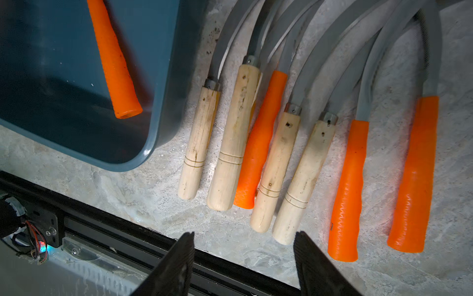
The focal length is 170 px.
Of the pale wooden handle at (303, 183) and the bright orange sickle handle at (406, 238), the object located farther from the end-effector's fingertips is the bright orange sickle handle.
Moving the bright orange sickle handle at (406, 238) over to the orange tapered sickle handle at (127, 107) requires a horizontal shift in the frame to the left.
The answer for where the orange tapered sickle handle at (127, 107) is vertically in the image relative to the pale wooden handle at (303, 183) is up.
